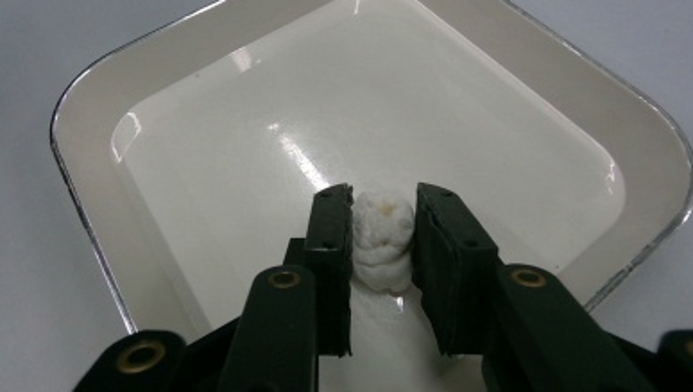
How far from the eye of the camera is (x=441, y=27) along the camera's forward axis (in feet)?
0.50

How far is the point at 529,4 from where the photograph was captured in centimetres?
16.0

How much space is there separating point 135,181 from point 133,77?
3.9 cm

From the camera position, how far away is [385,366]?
0.10 m

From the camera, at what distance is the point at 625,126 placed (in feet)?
0.38

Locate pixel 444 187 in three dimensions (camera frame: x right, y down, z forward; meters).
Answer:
(0.031, -0.003, 0.121)

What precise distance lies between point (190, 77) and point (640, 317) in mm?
165

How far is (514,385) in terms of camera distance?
60 mm

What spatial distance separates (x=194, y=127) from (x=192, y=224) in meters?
0.04

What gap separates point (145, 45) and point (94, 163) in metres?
0.04

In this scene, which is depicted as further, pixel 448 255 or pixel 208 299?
pixel 208 299

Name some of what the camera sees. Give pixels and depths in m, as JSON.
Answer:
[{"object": "shallow white tray", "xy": [81, 111], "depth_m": 0.127}]

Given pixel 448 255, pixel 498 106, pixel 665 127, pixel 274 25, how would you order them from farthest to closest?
pixel 274 25, pixel 498 106, pixel 665 127, pixel 448 255

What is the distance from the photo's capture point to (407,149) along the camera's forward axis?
0.420 feet

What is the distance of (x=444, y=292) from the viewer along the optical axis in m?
0.08

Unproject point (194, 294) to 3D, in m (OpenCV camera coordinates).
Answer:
(-0.043, 0.028, 0.110)

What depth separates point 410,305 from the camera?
102 mm

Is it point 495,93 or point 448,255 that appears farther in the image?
point 495,93
